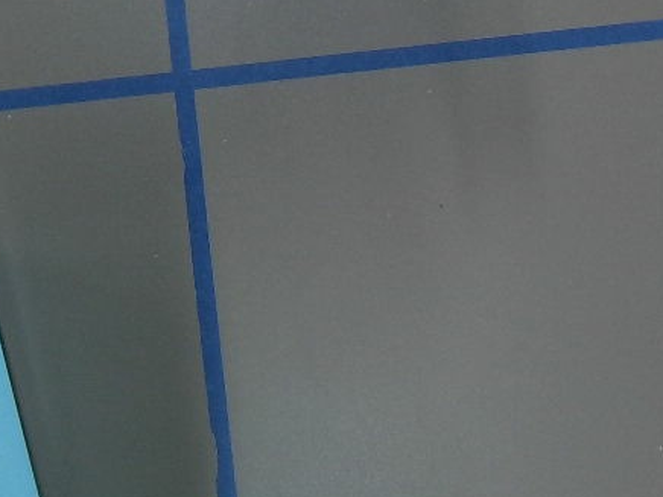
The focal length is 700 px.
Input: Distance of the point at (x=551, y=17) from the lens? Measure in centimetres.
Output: Approx. 35.6 cm.
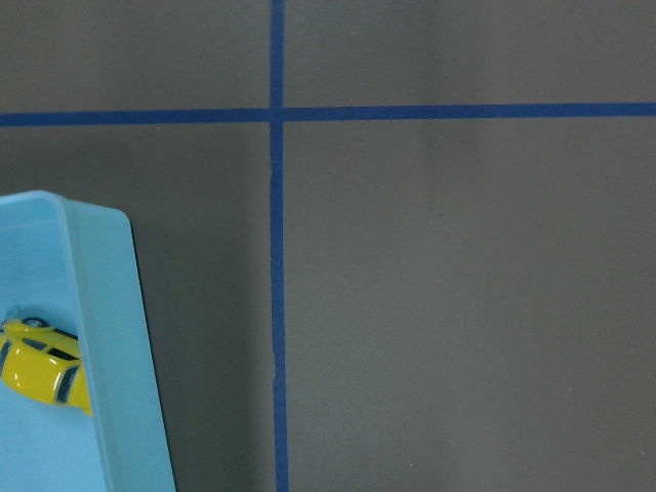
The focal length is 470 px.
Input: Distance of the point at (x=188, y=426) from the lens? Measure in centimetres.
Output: Approx. 37.8 cm.
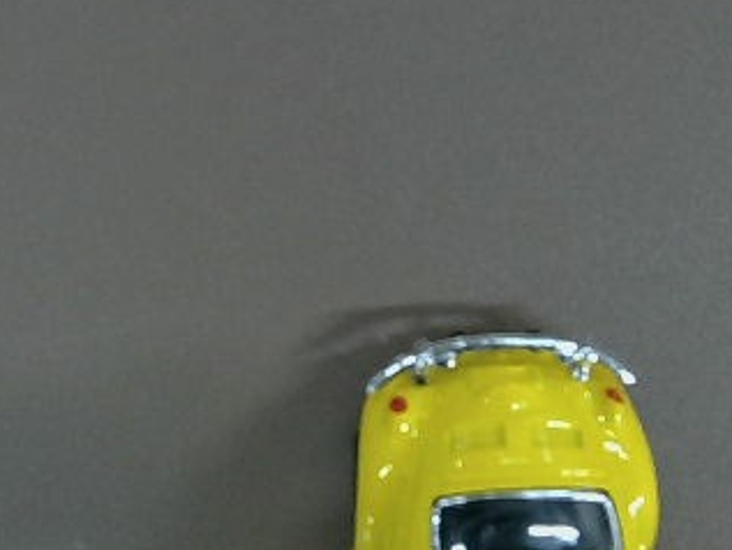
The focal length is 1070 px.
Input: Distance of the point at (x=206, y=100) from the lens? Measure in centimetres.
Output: Approx. 16.8 cm.
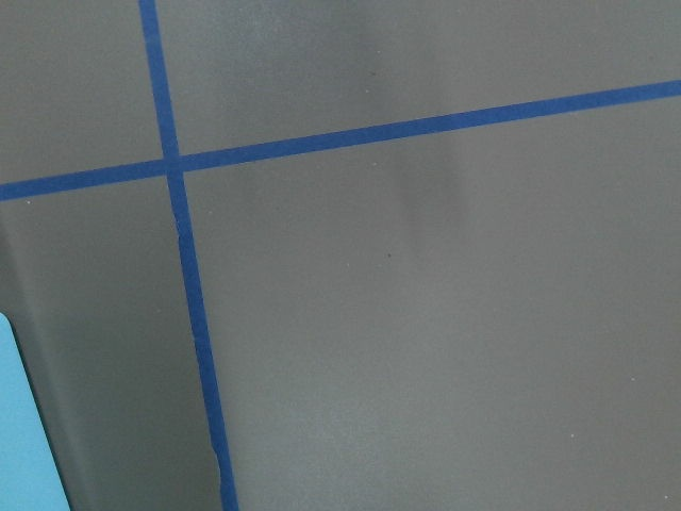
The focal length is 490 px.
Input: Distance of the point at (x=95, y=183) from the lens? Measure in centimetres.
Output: Approx. 30.4 cm.
